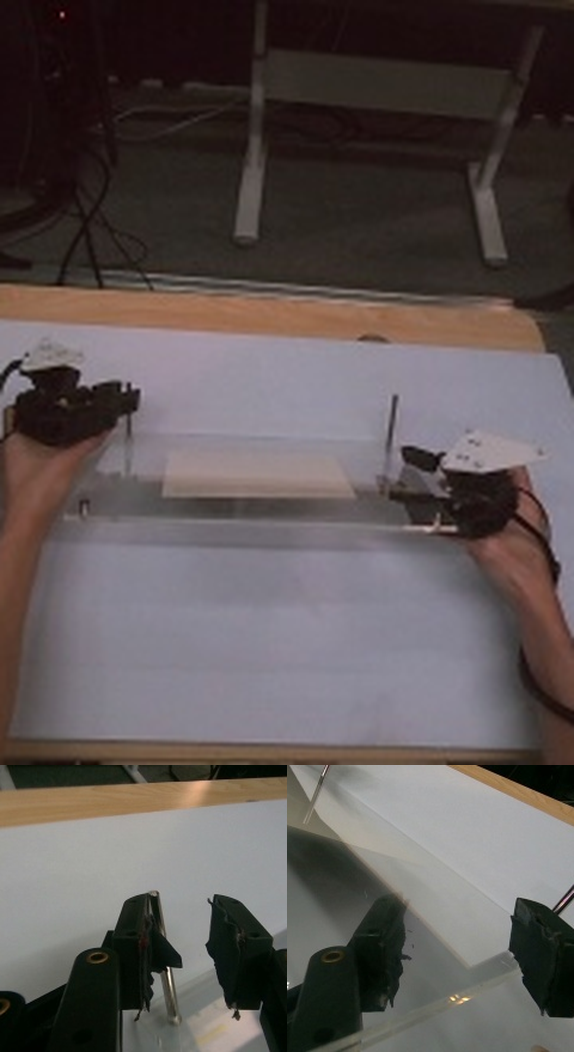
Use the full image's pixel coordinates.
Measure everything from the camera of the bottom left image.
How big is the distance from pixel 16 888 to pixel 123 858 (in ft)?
0.276

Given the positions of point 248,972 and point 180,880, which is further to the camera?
point 180,880

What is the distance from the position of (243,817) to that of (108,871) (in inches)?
7.82

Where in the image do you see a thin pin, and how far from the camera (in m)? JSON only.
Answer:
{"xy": [170, 993], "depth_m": 0.116}

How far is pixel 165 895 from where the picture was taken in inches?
7.86

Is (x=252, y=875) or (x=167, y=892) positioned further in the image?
(x=252, y=875)

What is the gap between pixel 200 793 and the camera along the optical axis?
368mm

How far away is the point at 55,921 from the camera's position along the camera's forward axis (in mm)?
167

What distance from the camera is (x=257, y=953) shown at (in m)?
0.073

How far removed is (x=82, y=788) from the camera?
12.22 inches

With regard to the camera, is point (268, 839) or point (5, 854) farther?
point (268, 839)

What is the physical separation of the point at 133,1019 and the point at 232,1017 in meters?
0.058

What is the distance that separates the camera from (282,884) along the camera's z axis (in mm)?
239

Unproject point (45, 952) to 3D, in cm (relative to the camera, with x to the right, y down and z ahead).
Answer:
(-5.6, 2.5, 15.3)

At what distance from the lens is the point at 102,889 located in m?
0.191

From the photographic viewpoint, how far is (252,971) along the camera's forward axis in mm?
75

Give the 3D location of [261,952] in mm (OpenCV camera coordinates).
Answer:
(34, 13, 73)

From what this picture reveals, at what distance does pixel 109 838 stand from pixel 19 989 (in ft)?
0.470
